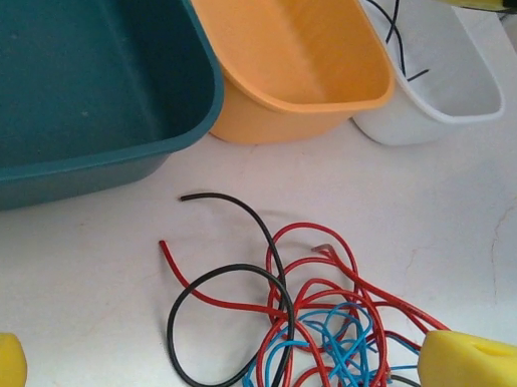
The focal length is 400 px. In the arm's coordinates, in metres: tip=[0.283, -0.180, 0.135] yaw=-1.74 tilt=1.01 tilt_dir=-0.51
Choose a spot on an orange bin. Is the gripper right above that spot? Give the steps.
Orange bin: at (301, 55)
Spot straight below the gripper: (104, 380)
Gap right in the image ~ 0.140 m
Gap up in the image ~ 0.268 m
Image right, in the arm's axes = (cos(yaw), sin(yaw)) = (cos(-1.74), sin(-1.74)) = (-0.168, -0.986)
Image up, in the arm's axes = (-sin(yaw), cos(yaw)) = (0.986, -0.168)
Move = gap right * image right + gap up * image up = 0.140 * (-0.168, -0.986) + 0.268 * (0.986, -0.168) = (0.241, -0.183) m
Goal = tip + move = (0.283, -0.180) + (0.241, -0.183) = (0.524, -0.363) m
Distance to move = sqrt(0.241**2 + (-0.183)**2) = 0.303 m
Lined up (within 0.02 m)? 0.303 >= 0.02, so no
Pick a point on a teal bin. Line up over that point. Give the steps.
Teal bin: at (49, 83)
Spot straight below the gripper: (104, 380)
Gap right in the image ~ -0.054 m
Gap up in the image ~ 0.161 m
Image right, in the arm's axes = (cos(yaw), sin(yaw)) = (cos(-1.74), sin(-1.74)) = (-0.168, -0.986)
Image up, in the arm's axes = (-sin(yaw), cos(yaw)) = (0.986, -0.168)
Move = gap right * image right + gap up * image up = -0.054 * (-0.168, -0.986) + 0.161 * (0.986, -0.168) = (0.168, 0.026) m
Goal = tip + move = (0.283, -0.180) + (0.168, 0.026) = (0.451, -0.154) m
Distance to move = sqrt(0.168**2 + 0.026**2) = 0.170 m
Lined up to begin with (within 0.02 m)? 0.170 >= 0.02, so no
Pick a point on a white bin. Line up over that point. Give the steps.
White bin: at (458, 95)
Spot straight below the gripper: (104, 380)
Gap right in the image ~ 0.321 m
Gap up in the image ~ 0.272 m
Image right, in the arm's axes = (cos(yaw), sin(yaw)) = (cos(-1.74), sin(-1.74)) = (-0.168, -0.986)
Image up, in the arm's axes = (-sin(yaw), cos(yaw)) = (0.986, -0.168)
Move = gap right * image right + gap up * image up = 0.321 * (-0.168, -0.986) + 0.272 * (0.986, -0.168) = (0.214, -0.362) m
Goal = tip + move = (0.283, -0.180) + (0.214, -0.362) = (0.497, -0.542) m
Distance to move = sqrt(0.214**2 + (-0.362)**2) = 0.421 m
Lined up to begin with (within 0.02 m)? 0.421 >= 0.02, so no
